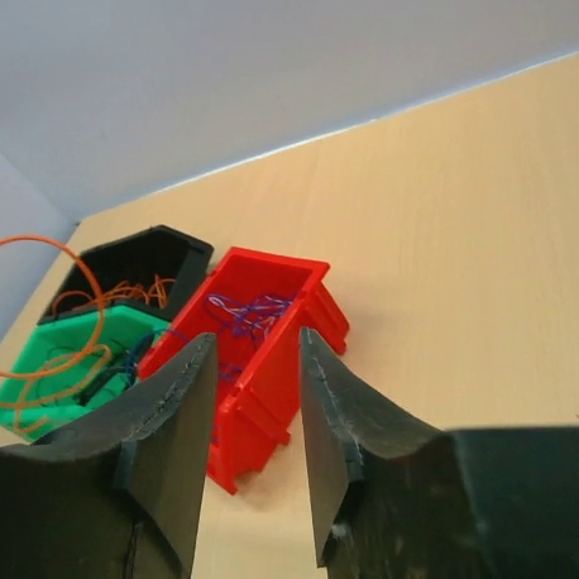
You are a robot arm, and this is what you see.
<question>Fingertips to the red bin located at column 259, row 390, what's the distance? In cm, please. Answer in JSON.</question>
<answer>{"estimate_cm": 21.7}</answer>
